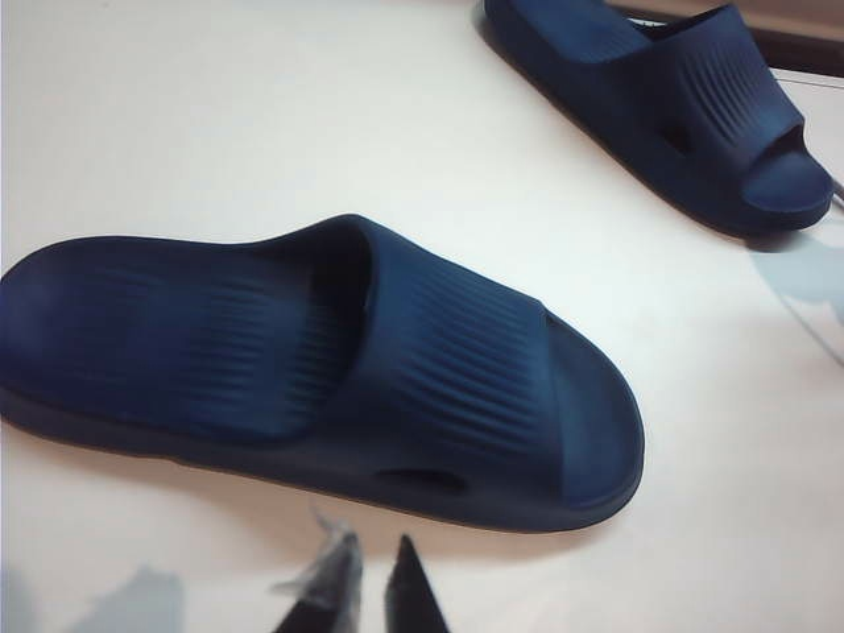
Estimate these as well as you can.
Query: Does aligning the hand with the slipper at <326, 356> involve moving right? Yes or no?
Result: no
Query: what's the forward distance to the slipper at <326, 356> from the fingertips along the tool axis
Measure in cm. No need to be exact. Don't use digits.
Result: fourteen centimetres
